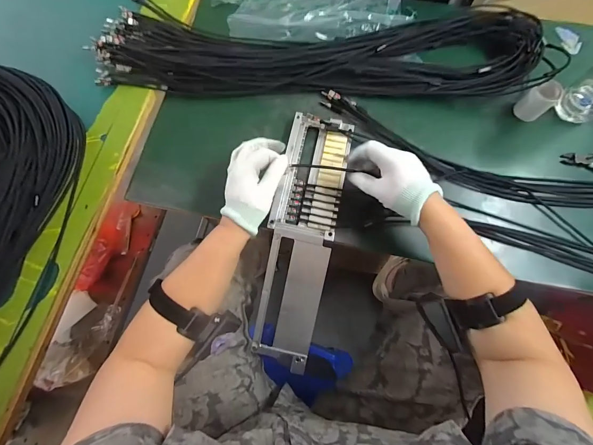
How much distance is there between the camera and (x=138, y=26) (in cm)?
52.6

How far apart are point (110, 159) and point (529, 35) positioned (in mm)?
692

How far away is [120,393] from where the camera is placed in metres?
0.322

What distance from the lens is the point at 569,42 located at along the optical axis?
21.58 inches

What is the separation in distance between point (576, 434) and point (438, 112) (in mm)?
475

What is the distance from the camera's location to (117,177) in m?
0.465

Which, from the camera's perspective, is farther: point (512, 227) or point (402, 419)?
point (512, 227)

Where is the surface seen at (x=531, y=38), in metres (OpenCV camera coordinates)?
(0.375, -0.294, 0.486)

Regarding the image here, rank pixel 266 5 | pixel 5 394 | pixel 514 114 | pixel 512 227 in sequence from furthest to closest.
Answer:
pixel 266 5
pixel 514 114
pixel 512 227
pixel 5 394

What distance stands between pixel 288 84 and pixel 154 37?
0.241 meters

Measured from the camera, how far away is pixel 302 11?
56.5cm

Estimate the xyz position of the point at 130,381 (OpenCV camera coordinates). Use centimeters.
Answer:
(-18.8, 17.9, 33.4)

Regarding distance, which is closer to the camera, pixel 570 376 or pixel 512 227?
pixel 570 376

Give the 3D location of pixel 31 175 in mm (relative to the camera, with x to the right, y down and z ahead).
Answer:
(-357, -63, 400)

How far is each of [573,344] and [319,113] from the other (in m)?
0.669

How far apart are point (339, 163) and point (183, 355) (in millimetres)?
355

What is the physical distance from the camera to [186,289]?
14.63 inches

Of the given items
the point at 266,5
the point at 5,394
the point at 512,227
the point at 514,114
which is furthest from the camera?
the point at 266,5

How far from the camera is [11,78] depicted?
39.0 centimetres

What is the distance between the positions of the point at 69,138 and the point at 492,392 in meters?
0.671

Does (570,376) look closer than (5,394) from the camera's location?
Yes

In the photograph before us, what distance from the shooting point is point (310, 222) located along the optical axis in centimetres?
45.2
